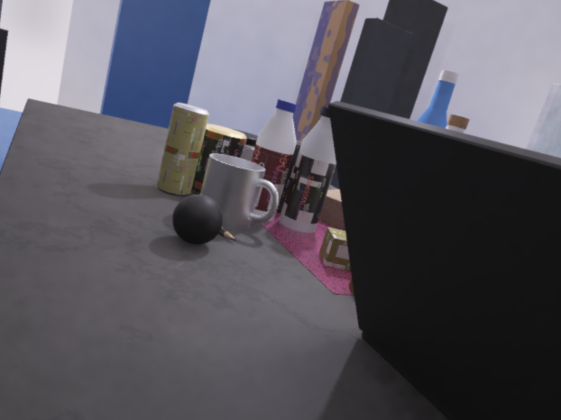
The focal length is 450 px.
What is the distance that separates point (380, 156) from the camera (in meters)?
0.28

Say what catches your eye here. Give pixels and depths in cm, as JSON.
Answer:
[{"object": "bottle", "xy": [310, 178], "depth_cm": 66.2}, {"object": "can", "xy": [182, 150], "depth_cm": 66.1}, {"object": "ball", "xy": [197, 219], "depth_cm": 48.4}]

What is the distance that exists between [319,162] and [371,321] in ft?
1.05

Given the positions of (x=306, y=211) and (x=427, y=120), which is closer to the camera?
(x=306, y=211)

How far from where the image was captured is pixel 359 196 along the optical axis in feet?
1.06

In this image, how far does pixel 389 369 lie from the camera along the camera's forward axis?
0.37 metres

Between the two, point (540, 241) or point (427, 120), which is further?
point (427, 120)

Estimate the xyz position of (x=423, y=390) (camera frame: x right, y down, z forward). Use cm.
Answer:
(10.9, 13.8, 34.3)

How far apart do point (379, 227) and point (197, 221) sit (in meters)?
0.23

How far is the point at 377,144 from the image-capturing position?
279 mm

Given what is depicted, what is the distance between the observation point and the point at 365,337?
1.319ft

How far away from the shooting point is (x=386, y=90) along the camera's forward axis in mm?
2090

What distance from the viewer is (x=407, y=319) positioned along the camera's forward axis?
0.33 metres

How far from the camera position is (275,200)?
0.59 m

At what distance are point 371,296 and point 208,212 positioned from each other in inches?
8.20

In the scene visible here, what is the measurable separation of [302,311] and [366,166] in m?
0.18

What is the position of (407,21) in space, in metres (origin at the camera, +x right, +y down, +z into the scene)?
(0.667, -0.996, 2.366)

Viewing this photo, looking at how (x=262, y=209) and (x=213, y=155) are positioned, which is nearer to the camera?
(x=213, y=155)
